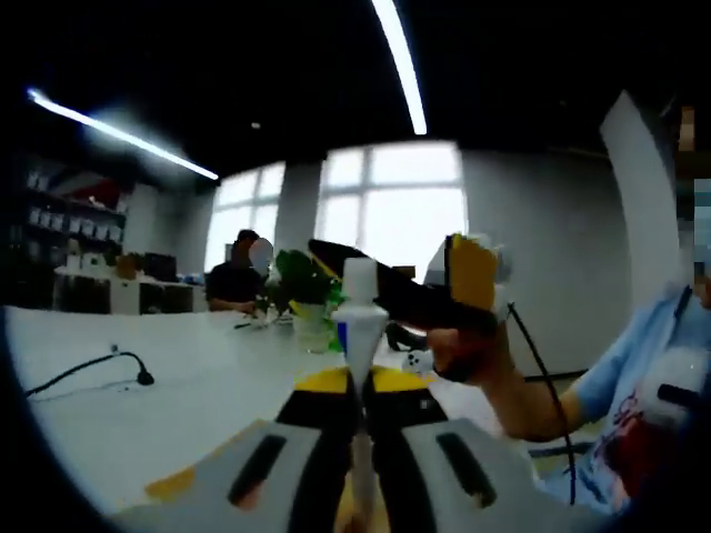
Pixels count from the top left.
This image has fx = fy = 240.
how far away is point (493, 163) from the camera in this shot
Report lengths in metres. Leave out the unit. 2.17
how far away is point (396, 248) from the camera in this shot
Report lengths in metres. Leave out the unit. 2.51
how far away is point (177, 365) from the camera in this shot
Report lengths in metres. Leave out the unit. 0.34
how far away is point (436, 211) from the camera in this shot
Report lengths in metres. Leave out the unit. 2.40
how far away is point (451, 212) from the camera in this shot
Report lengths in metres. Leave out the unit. 2.34
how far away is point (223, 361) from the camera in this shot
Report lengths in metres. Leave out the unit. 0.45
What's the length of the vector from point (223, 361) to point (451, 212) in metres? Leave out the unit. 2.43
